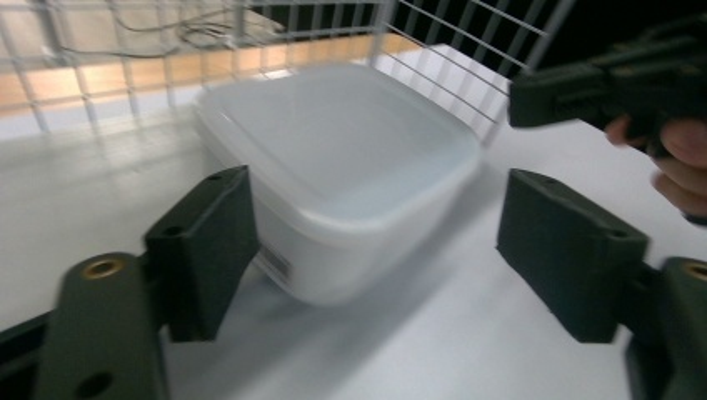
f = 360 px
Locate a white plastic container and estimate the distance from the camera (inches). (334, 167), 6.1 inches
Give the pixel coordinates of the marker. I can't spot any marker.
